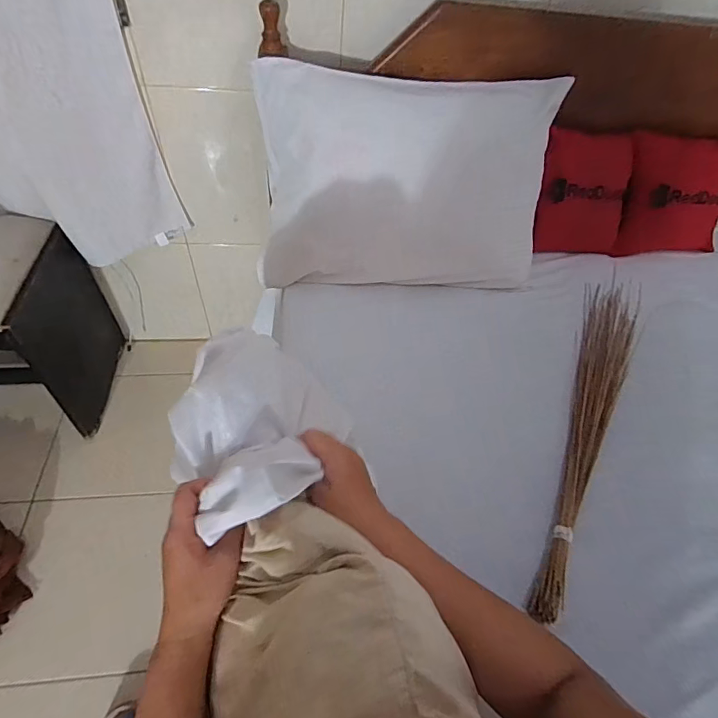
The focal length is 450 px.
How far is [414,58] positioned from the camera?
2.820 ft

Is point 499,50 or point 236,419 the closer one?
point 236,419

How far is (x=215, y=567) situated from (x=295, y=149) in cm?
73.9

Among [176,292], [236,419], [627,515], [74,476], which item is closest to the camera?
[236,419]

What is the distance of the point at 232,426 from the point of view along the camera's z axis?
1.378 feet

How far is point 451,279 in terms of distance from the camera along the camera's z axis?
0.890 metres

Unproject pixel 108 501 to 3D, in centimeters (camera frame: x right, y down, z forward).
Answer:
(-65.5, 37.2, 116.5)

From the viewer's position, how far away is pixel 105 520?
1.136 metres

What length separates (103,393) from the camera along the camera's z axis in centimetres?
131.1

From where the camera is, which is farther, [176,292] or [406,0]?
[176,292]

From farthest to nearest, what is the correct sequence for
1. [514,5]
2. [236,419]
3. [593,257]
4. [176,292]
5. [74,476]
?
[176,292] → [74,476] → [593,257] → [514,5] → [236,419]

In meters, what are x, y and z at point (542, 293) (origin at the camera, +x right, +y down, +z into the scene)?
(0.404, -0.145, 0.980)

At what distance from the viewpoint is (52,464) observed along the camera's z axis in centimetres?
118.8

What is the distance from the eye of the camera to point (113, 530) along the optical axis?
1125 mm

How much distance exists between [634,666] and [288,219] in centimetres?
106.8

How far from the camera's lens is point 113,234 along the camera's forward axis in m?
1.118

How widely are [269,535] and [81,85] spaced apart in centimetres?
95.2

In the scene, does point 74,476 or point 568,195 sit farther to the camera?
point 74,476

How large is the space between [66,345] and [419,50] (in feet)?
3.420

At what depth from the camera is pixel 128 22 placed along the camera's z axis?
2.687ft

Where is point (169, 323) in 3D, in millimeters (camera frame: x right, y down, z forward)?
(-610, -115, 1433)

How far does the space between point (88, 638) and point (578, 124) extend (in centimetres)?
154.6

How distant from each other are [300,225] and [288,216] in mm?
43
